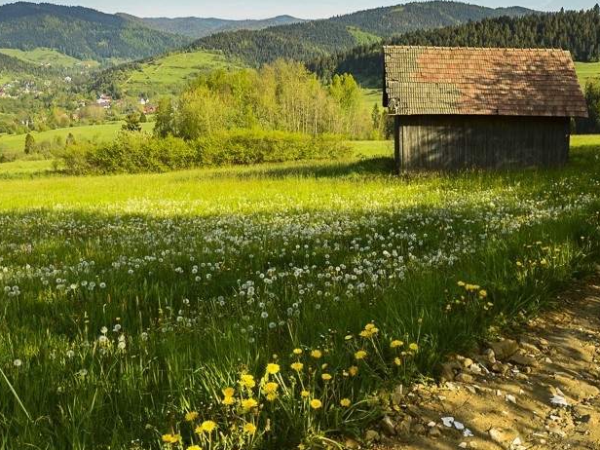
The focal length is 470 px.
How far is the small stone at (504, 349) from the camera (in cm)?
471.1
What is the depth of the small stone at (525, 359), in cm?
456.6
